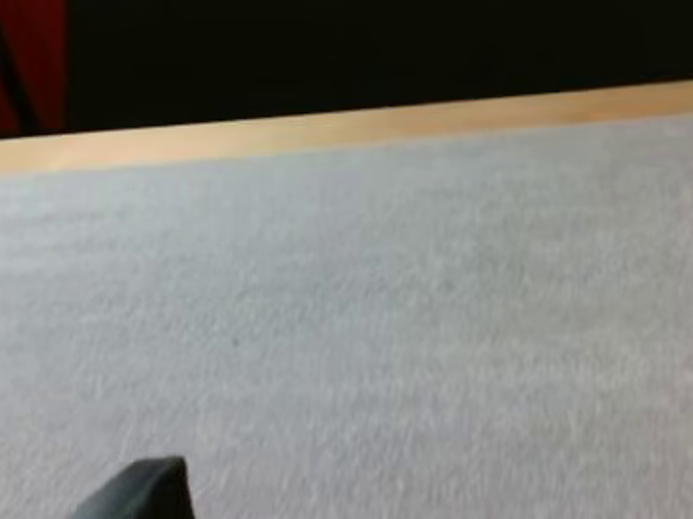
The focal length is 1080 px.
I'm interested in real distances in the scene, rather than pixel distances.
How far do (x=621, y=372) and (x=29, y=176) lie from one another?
0.501 metres

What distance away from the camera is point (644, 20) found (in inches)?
43.51

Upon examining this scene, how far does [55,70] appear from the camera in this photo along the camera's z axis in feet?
4.632

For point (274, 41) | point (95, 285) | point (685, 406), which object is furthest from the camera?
point (274, 41)

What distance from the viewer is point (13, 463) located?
59.3 centimetres

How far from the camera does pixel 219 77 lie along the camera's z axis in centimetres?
130.7

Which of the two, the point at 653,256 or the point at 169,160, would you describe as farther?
the point at 169,160

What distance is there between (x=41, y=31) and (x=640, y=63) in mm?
733

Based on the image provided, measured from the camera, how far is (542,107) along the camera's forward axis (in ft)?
2.631

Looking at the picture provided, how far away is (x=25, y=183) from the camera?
2.787 ft

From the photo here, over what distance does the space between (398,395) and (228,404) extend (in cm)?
9.5

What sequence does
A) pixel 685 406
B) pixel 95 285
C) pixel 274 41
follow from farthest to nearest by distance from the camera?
pixel 274 41 → pixel 95 285 → pixel 685 406

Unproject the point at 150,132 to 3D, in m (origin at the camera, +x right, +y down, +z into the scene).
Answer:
(-0.155, -0.101, 0.877)

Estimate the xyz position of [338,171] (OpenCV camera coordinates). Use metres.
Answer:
(-0.006, -0.063, 0.781)

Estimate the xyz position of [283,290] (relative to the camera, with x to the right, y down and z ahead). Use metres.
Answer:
(-0.039, 0.019, 0.677)

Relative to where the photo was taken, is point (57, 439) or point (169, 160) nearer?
point (57, 439)

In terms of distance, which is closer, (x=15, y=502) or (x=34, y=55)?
(x=15, y=502)

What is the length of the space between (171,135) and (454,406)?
39.9cm

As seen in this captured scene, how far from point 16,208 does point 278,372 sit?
307 millimetres

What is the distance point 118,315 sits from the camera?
0.688m

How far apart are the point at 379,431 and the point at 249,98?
2.654ft

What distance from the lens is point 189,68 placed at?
4.325ft

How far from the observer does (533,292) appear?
628 millimetres
